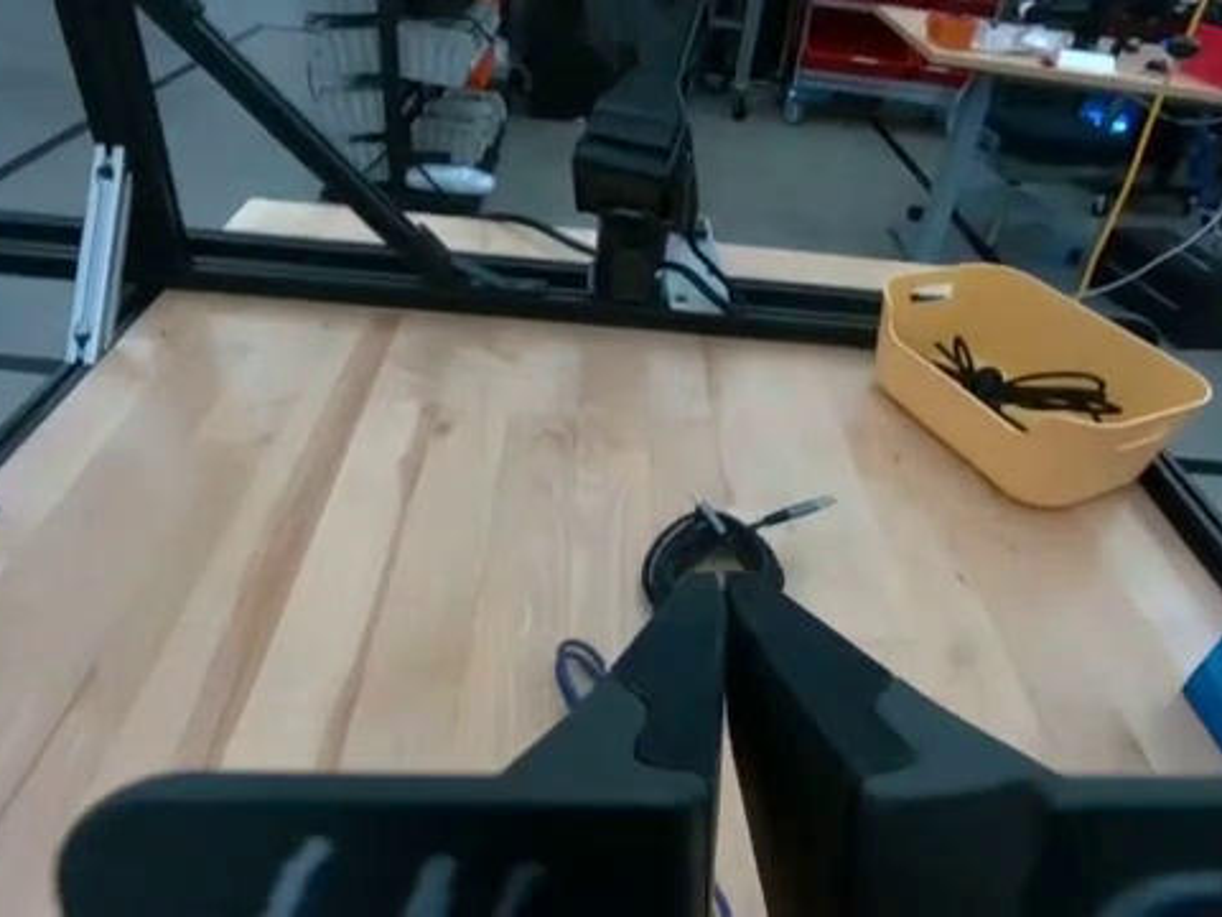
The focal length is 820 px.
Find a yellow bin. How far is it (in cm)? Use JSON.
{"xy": [1055, 462], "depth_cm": 49.5}
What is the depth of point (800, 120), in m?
4.11
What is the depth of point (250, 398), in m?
0.52
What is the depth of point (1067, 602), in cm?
45.8
